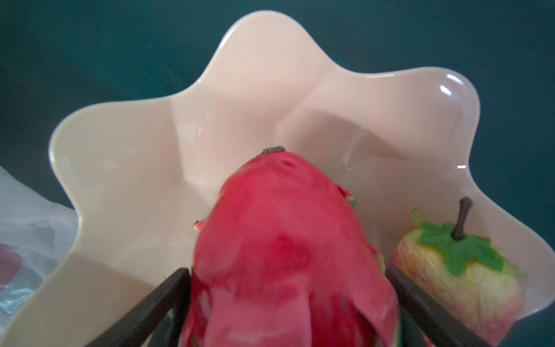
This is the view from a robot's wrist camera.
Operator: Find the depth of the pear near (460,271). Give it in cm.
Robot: The range from the camera to the pear near (460,271) is 10.5 centimeters.
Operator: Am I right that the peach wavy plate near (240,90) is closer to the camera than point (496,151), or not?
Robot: Yes
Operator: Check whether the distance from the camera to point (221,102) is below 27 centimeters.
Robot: Yes
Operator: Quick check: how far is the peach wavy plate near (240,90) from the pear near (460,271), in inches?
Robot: The peach wavy plate near (240,90) and the pear near (460,271) sit about 6.5 inches from each other.
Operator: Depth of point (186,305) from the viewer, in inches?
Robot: Point (186,305) has a depth from the camera of 3.5 inches.
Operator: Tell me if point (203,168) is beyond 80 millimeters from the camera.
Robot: Yes
